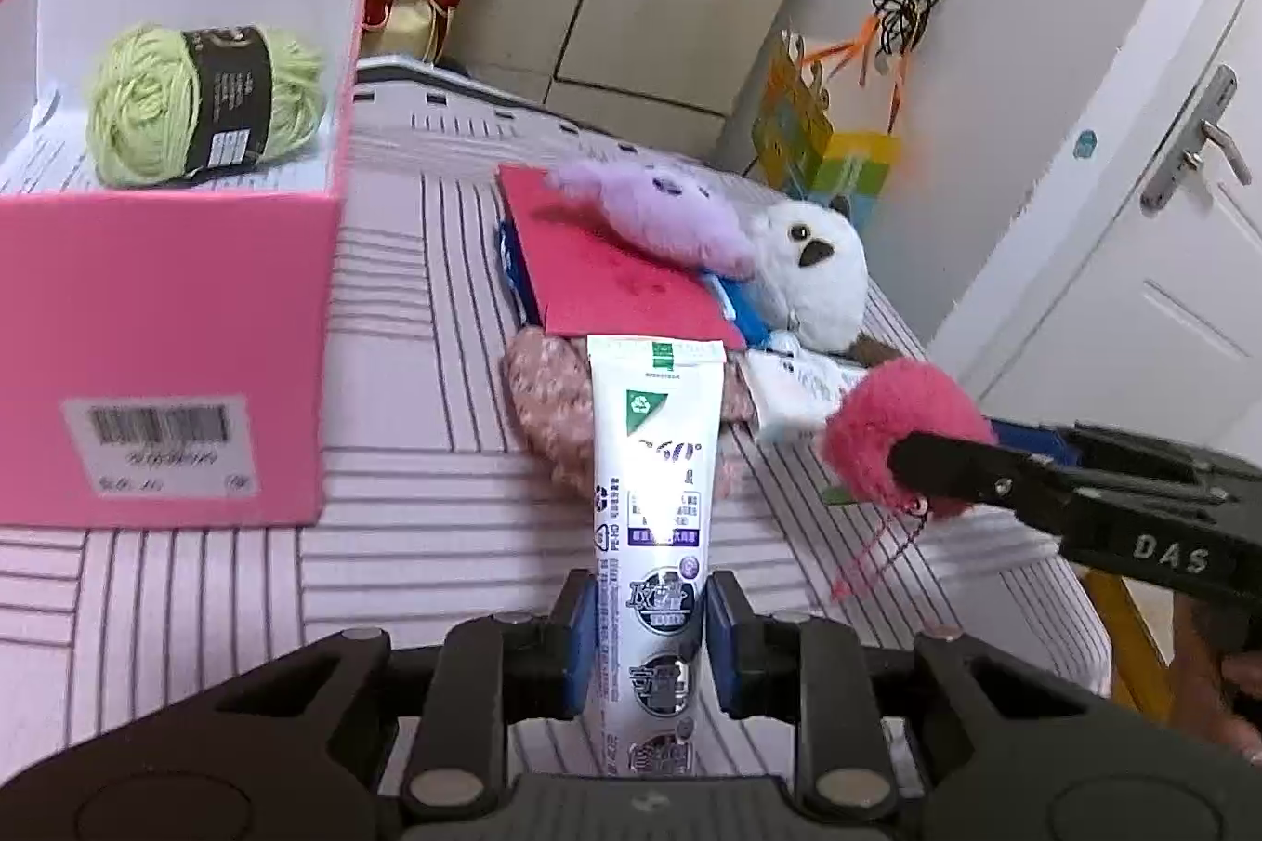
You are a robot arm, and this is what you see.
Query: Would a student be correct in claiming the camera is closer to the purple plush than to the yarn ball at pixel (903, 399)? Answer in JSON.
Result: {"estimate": "no"}
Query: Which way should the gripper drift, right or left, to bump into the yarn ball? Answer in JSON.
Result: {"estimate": "right"}
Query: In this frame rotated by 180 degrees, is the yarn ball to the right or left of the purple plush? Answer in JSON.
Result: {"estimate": "left"}
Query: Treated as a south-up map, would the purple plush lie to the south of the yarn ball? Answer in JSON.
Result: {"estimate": "yes"}
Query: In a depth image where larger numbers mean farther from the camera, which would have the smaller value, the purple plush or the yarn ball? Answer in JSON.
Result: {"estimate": "the yarn ball"}
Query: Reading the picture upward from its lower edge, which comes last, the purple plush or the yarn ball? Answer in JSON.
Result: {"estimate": "the purple plush"}
